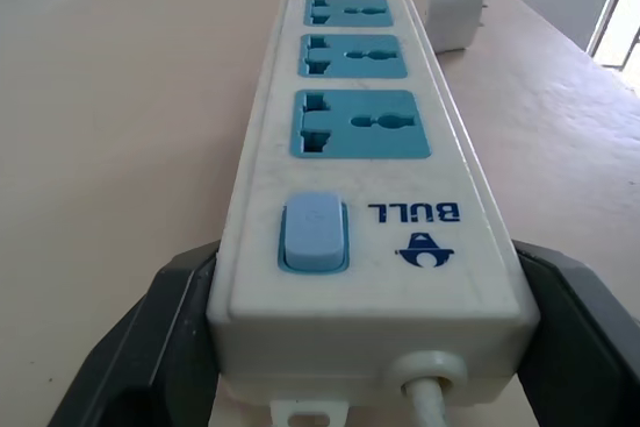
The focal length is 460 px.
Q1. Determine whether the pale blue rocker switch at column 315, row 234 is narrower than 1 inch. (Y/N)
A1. Y

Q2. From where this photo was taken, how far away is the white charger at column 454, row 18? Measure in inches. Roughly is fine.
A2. 11 inches

